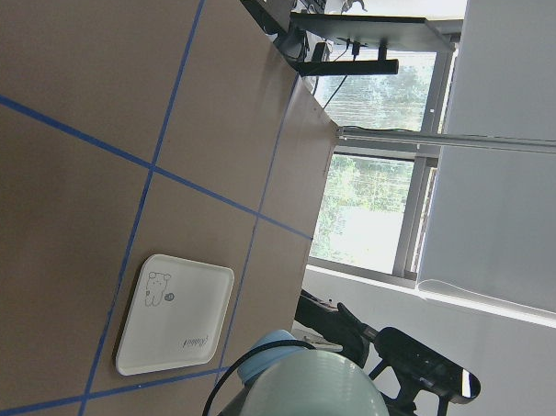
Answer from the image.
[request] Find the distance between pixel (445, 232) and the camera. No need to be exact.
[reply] Approx. 227 centimeters
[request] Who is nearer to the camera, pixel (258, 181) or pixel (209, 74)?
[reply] Pixel (209, 74)
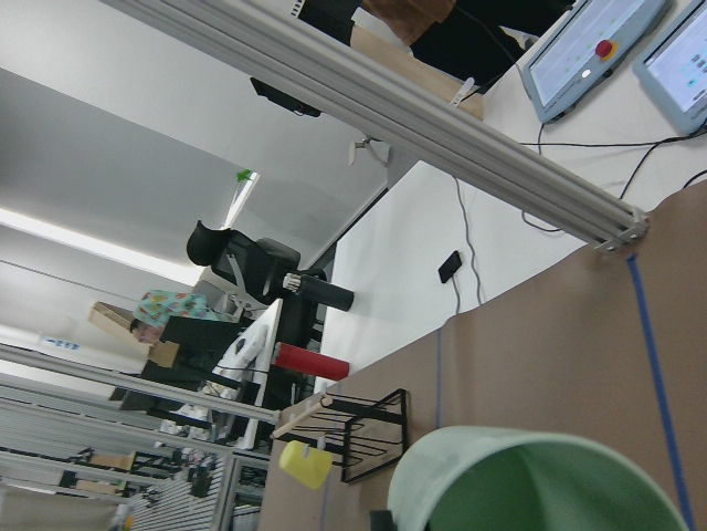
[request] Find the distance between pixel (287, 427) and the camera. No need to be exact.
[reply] Approx. 102 centimeters
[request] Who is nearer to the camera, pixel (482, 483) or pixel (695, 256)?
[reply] Pixel (482, 483)
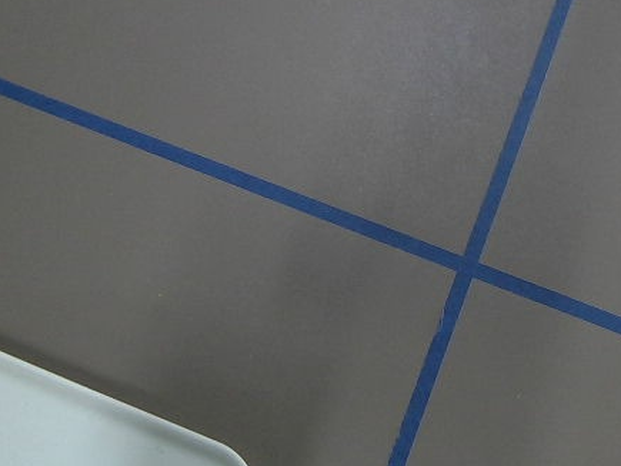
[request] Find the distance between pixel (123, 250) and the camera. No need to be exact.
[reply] Approx. 40 centimeters
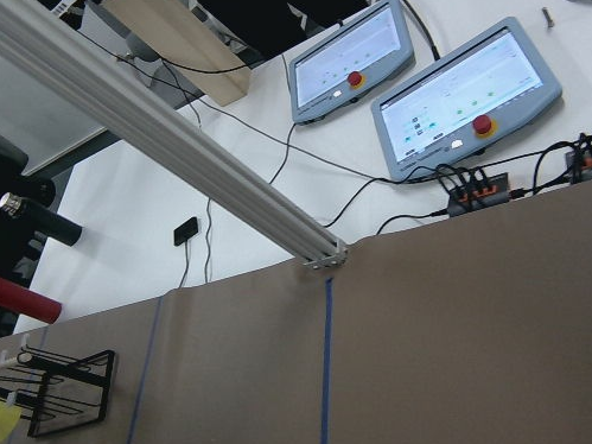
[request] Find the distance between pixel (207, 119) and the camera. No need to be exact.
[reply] Approx. 150 centimeters
